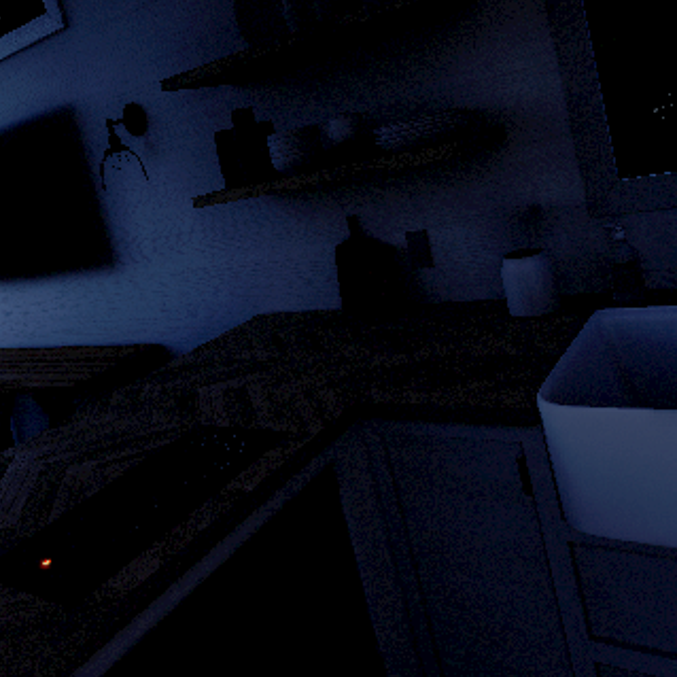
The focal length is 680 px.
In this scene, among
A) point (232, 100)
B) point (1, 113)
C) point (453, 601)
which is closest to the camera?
point (453, 601)

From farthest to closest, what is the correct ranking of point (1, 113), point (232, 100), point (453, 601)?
point (1, 113), point (232, 100), point (453, 601)

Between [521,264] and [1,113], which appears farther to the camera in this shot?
[1,113]

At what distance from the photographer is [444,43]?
6.67ft

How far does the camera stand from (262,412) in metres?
1.86

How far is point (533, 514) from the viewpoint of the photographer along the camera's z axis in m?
1.64

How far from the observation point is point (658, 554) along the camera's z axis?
151 centimetres

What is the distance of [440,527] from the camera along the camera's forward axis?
1.82 m

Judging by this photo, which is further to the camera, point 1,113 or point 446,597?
point 1,113

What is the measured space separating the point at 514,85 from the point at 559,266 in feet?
1.91

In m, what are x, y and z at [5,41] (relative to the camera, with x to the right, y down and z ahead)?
(-1.69, -1.50, 3.23)

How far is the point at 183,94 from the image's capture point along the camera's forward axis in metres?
2.72

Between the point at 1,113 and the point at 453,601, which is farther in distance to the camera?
the point at 1,113

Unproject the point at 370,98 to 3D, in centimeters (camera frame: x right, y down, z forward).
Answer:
(11, -84, 225)

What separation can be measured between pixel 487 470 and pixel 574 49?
3.85ft

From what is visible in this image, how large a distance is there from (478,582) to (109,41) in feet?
8.42

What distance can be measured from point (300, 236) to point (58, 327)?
1886mm

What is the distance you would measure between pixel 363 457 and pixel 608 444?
652 millimetres

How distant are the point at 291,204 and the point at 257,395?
93cm

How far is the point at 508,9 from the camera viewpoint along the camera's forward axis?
6.18 feet

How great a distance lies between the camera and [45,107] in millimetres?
3262

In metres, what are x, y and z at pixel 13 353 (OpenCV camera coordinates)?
(-1.87, 0.05, 4.04)

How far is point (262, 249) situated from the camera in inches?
110
